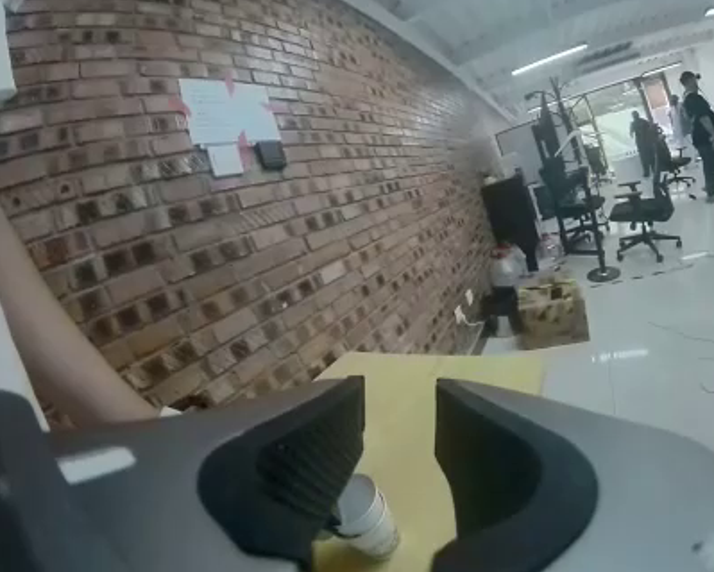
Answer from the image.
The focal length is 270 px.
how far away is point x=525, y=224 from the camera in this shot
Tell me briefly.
2.06 m from the camera.

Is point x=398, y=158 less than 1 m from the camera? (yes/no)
No.

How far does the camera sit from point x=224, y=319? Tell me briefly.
Depth: 0.66 m.

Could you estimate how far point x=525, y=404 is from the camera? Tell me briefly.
0.08 m.

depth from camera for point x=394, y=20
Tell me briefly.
That's 1.52 m.

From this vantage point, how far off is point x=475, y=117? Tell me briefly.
That's 2.67 m.

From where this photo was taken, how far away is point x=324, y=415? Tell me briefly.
The depth is 0.09 m.

